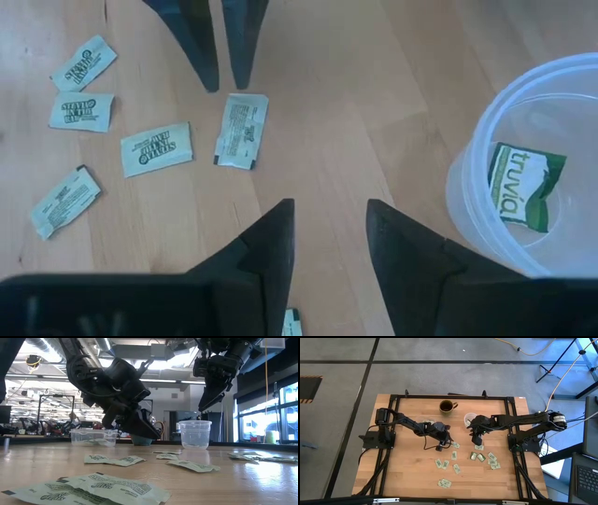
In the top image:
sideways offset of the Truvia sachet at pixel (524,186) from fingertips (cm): 13.6 right
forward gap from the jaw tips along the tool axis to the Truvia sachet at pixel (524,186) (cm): 8.2
